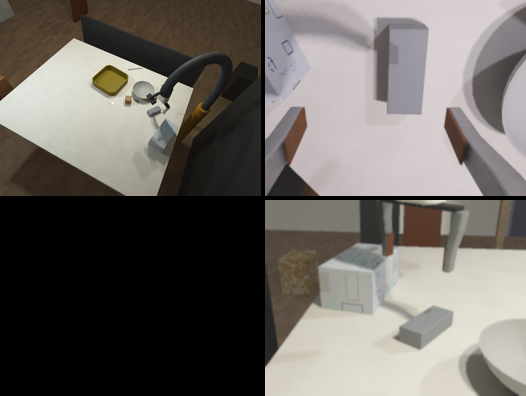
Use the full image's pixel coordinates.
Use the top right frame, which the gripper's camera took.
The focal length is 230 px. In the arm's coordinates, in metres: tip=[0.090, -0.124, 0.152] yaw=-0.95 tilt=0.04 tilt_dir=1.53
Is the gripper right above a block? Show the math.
Block: at (406, 68)
Where the gripper would land: (379, 62)
Error right in the picture ~ 0.027 m
Error up in the picture ~ 0.004 m
Picture right, in the arm's axes = (cos(yaw), sin(yaw)) = (cos(-0.95), sin(-0.95)) = (0.582, -0.813)
Picture up, in the arm's axes = (-sin(yaw), cos(yaw)) = (0.813, 0.582)
Move = error right * picture right + error up * picture up = 0.027 * (0.582, -0.813) + 0.004 * (0.813, 0.582) = (0.019, -0.020) m
Goal = tip + move = (0.090, -0.124) + (0.019, -0.020) = (0.109, -0.144) m
Distance to move = sqrt(0.019**2 + (-0.020)**2) = 0.028 m
Lined up (within 0.02 m)? 0.028 >= 0.02, so no
